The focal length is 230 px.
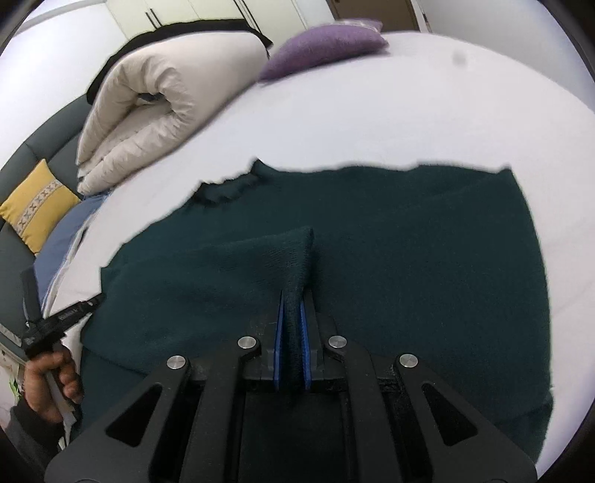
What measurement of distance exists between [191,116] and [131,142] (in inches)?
7.98

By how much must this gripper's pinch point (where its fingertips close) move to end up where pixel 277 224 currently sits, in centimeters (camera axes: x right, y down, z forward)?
(-1.5, -5.1, 6.0)

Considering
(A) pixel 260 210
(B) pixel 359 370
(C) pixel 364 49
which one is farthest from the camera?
(C) pixel 364 49

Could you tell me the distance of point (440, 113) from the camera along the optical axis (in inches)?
8.59

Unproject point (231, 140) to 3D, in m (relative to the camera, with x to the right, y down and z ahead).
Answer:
(-0.110, -0.181, 0.372)

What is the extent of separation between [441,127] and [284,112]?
269 mm

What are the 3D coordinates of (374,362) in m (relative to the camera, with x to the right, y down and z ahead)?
(0.030, 0.044, 0.073)

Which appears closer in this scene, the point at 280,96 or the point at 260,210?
the point at 260,210

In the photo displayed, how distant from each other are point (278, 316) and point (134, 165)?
2.157 feet

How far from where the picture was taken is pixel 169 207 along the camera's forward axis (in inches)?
12.46

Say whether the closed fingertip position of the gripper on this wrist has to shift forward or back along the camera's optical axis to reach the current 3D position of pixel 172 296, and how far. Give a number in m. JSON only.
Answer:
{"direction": "forward", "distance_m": 0.040}

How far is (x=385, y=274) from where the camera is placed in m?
0.126

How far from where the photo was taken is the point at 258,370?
0.071 m

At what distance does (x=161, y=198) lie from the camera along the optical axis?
354 mm

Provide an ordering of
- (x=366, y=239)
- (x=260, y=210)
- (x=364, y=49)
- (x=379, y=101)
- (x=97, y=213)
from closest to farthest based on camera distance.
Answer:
1. (x=366, y=239)
2. (x=260, y=210)
3. (x=379, y=101)
4. (x=364, y=49)
5. (x=97, y=213)

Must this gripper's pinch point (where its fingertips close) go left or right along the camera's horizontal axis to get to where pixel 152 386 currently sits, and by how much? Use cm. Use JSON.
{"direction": "left", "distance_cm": 4.8}

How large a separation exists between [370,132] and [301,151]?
0.283 ft

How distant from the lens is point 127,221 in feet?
1.238

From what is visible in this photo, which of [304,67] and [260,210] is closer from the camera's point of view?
[260,210]

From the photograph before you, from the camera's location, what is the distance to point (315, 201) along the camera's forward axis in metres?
0.189

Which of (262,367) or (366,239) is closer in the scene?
(262,367)

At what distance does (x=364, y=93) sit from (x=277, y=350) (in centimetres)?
39.0

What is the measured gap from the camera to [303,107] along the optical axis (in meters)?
0.352

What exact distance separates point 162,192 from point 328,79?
423 mm

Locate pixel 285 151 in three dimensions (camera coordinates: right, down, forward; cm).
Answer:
(-1.1, -11.6, 27.8)

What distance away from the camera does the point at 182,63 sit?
411 mm

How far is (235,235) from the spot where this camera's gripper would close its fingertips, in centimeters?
10.0
